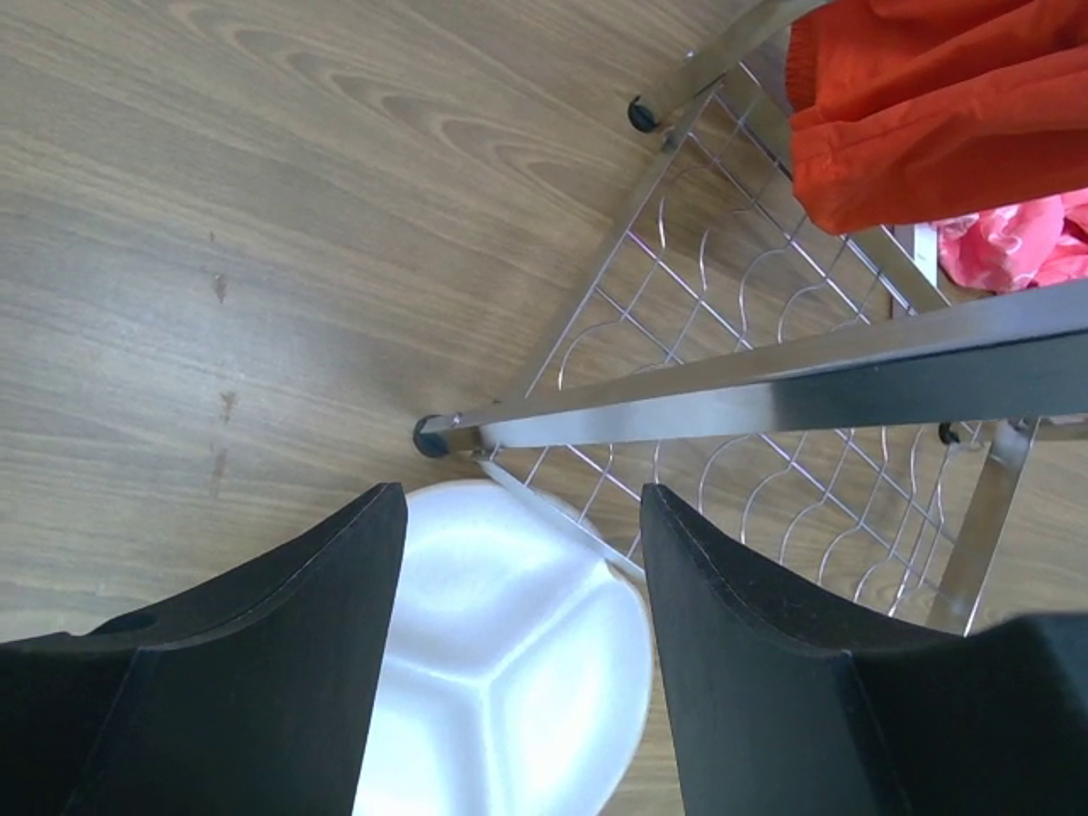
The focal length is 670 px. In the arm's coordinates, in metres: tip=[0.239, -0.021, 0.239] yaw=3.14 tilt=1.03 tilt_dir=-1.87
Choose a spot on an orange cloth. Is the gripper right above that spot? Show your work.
Orange cloth: pixel (942, 109)
Going straight down, the gripper lands at: (345, 486)
Error right in the image ≈ 0.231 m
Error up in the image ≈ 0.172 m
Image right, in the arm's axes = (cos(yaw), sin(yaw)) = (cos(3.14), sin(3.14)) = (-1.000, 0.002)
Image up, in the arm's axes = (-sin(yaw), cos(yaw)) = (-0.002, -1.000)
Move = error right × image right + error up × image up = 0.231 × (-1.000, 0.002) + 0.172 × (-0.002, -1.000) = (-0.231, -0.172) m
Target = tip + move = (0.239, -0.021) + (-0.231, -0.172) = (0.008, -0.193) m
Length of the move = √((-0.231)² + (-0.172)²) = 0.288 m
Lined up (within 0.02 m)? 0.288 ≥ 0.02, so no
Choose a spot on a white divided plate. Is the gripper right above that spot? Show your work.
White divided plate: pixel (512, 704)
Going straight down, the gripper lands at: (345, 486)
Error right in the image ≈ 0.086 m
Error up in the image ≈ -0.119 m
Image right, in the arm's axes = (cos(yaw), sin(yaw)) = (cos(3.14), sin(3.14)) = (-1.000, 0.002)
Image up, in the arm's axes = (-sin(yaw), cos(yaw)) = (-0.002, -1.000)
Move = error right × image right + error up × image up = 0.086 × (-1.000, 0.002) + (-0.119) × (-0.002, -1.000) = (-0.086, 0.119) m
Target = tip + move = (0.239, -0.021) + (-0.086, 0.119) = (0.153, 0.098) m
Length of the move = √((-0.086)² + 0.119²) = 0.147 m
Lined up (within 0.02 m)? 0.147 ≥ 0.02, so no
